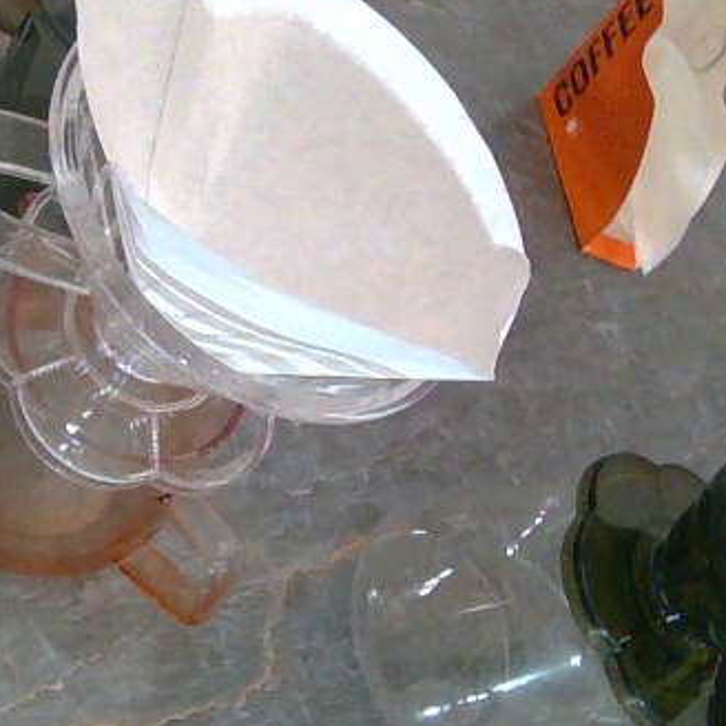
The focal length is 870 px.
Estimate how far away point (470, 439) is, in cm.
43.2
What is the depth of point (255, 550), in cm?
34.3
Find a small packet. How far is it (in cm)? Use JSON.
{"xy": [631, 109], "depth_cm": 51.6}
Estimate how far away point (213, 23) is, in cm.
18.1
